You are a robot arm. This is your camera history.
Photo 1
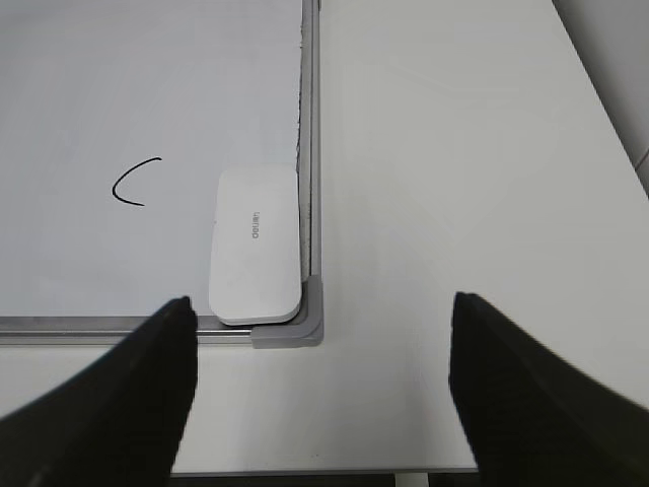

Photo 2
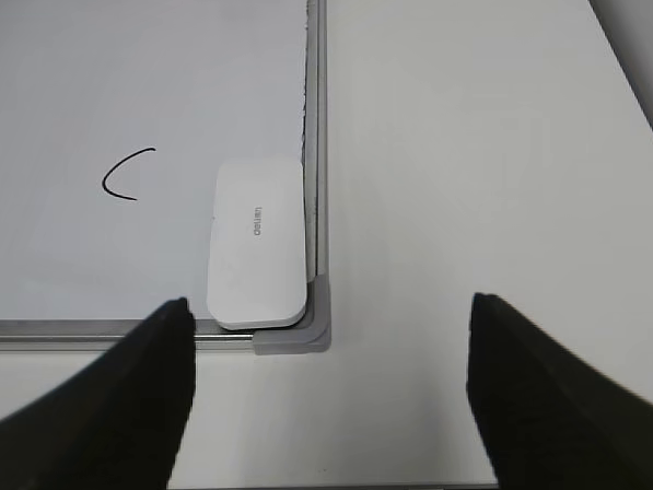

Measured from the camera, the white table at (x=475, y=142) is 0.433 m away.
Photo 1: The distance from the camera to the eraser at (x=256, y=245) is 0.361 m.
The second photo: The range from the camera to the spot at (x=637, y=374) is 0.320 m.
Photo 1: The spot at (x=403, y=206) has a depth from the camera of 0.403 m.
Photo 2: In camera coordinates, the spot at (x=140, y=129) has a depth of 0.437 m.
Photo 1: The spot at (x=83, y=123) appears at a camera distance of 0.455 m.
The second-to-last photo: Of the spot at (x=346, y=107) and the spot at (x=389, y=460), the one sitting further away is the spot at (x=346, y=107).
